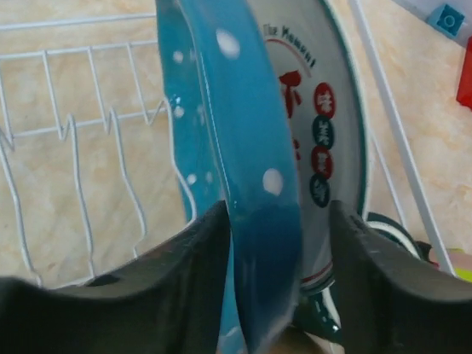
Could you work out how far sideways the hand must move to line up with the rack @ (5, 133)? Left by 21cm
Quick check: fingertips to the rack @ (5, 133), along the approach axis, how far? 11cm
Distance the end effector must still advance to draw level with the plate @ (299, 27)? 8cm
aligned with the plate @ (299, 27) within 2cm? (yes/no) No
